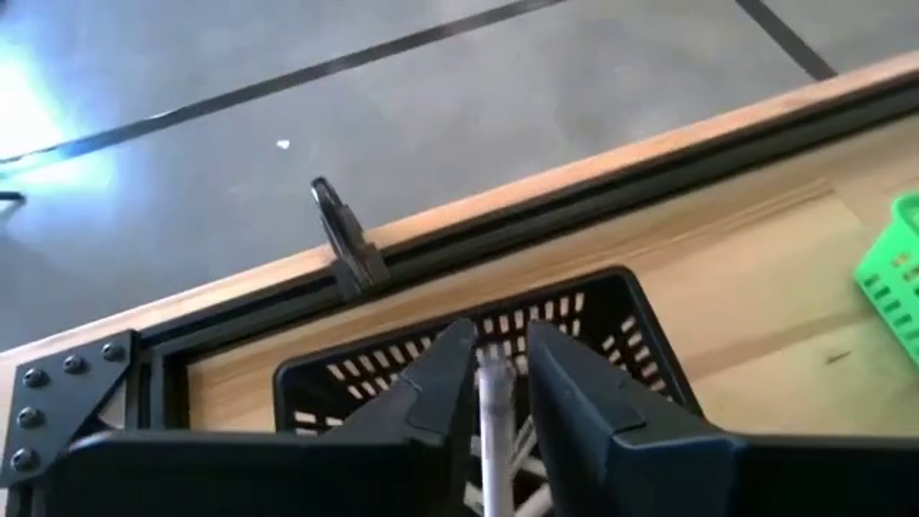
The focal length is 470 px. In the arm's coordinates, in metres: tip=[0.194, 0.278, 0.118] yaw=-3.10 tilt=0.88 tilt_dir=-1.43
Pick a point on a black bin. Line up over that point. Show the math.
Black bin: pixel (603, 310)
Spot straight below the gripper: (516, 435)
Gap right in the picture ≈ 0.041 m
Gap up in the picture ≈ 0.044 m
Picture right, in the arm's axes = (cos(yaw), sin(yaw)) = (cos(-3.10), sin(-3.10)) = (-0.999, -0.042)
Picture up, in the arm's axes = (-sin(yaw), cos(yaw)) = (0.042, -0.999)
Move = gap right × picture right + gap up × picture up = 0.041 × (-0.999, -0.042) + 0.044 × (0.042, -0.999) = (-0.039, -0.046) m
Target = tip + move = (0.194, 0.278) + (-0.039, -0.046) = (0.155, 0.232) m
Distance to move = √((-0.039)² + (-0.046)²) = 0.060 m
Lined up before the move (within 0.02 m)? 0.060 ≥ 0.02, so no
